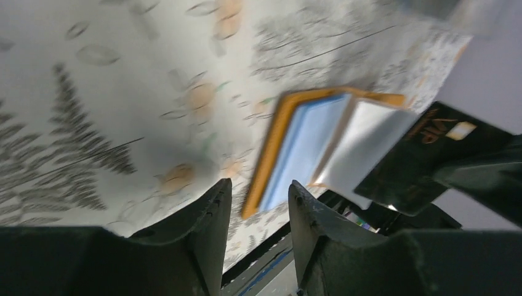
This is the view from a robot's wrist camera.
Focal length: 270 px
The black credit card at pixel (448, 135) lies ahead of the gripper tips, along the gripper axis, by 27 mm.
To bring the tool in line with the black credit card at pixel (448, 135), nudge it right.
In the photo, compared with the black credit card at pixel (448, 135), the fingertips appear lower.
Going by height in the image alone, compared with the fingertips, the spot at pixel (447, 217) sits lower.
